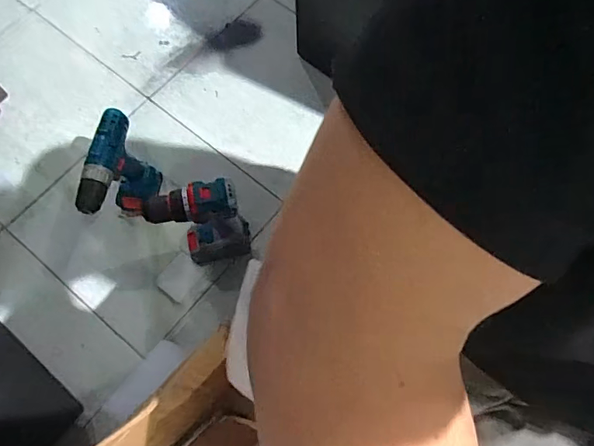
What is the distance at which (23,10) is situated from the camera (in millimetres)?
1086

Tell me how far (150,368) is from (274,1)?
34.88 inches

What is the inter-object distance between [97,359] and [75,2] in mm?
849

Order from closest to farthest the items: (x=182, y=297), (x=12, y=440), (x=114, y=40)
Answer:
(x=12, y=440) → (x=182, y=297) → (x=114, y=40)

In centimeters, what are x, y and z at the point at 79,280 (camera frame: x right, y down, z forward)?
(-42.1, 11.2, 86.6)

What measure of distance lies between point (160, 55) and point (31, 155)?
363 millimetres

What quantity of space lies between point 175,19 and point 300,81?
0.35m

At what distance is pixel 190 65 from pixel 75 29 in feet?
0.96

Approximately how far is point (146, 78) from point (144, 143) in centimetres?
18.0

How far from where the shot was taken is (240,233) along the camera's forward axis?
0.83 metres

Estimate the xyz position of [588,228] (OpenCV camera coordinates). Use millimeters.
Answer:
(364, 6, 557)

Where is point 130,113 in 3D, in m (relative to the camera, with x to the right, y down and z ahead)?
(-0.372, -0.244, 0.994)

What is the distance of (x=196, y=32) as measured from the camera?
1073mm

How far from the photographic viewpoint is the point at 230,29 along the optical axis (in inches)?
42.26

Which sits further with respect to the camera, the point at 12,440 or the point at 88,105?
the point at 88,105

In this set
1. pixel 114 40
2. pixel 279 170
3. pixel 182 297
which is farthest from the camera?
pixel 114 40

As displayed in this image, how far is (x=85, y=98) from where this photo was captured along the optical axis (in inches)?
39.84

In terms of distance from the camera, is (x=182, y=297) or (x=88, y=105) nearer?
(x=182, y=297)

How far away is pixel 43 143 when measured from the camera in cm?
96.9

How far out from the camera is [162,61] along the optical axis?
1.05 meters

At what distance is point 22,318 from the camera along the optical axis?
32.86 inches

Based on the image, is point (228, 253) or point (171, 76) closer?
point (228, 253)

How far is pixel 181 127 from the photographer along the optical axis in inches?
38.49
